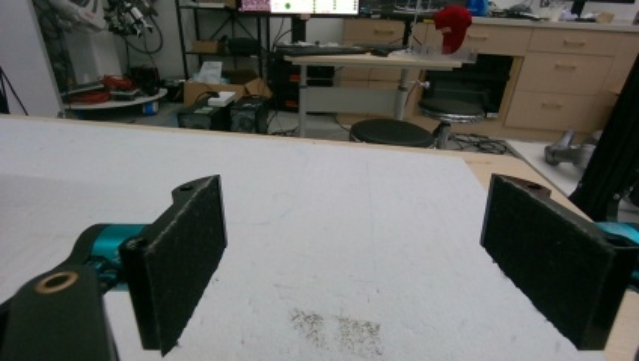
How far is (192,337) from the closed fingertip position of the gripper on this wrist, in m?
0.125

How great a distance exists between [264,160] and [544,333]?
0.993ft

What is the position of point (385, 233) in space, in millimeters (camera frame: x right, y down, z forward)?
(53, 44, 265)

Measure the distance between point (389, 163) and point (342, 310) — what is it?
0.235 meters

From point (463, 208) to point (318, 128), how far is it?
7.797 feet

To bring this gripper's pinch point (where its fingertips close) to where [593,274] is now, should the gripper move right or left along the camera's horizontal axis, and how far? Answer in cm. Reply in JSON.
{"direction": "right", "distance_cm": 4.6}

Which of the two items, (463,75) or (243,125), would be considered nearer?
(243,125)

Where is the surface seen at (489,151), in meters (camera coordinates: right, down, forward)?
(1.247, -0.212, 2.399)

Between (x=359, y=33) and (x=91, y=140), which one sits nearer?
(x=91, y=140)

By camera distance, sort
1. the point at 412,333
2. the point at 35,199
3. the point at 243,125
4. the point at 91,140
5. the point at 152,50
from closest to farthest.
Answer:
the point at 412,333, the point at 35,199, the point at 91,140, the point at 243,125, the point at 152,50

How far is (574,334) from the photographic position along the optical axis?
7.0 cm

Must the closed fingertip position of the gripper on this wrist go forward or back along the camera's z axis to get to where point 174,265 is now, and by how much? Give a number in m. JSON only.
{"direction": "back", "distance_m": 0.041}

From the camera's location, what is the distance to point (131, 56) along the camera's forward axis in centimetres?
315.8

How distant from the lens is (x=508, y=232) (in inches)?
3.60

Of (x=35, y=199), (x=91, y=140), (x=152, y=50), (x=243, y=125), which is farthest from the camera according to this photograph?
(x=152, y=50)

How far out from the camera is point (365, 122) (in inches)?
52.82

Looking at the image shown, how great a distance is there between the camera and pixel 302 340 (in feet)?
0.575

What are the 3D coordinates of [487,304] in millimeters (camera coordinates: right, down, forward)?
(105, 78, 203)

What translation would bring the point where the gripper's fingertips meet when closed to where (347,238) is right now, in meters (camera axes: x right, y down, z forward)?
(0.013, 0.040, 0.146)

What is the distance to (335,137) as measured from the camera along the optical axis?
2.460 metres

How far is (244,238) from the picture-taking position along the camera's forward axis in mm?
251

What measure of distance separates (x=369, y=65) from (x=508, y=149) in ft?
5.110

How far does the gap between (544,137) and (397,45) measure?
1591 mm

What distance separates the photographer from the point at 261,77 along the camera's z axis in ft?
9.707

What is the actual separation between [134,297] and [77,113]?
10.159 feet

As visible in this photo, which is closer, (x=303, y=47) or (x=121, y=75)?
(x=303, y=47)

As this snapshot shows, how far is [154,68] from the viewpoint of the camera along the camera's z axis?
3053 mm
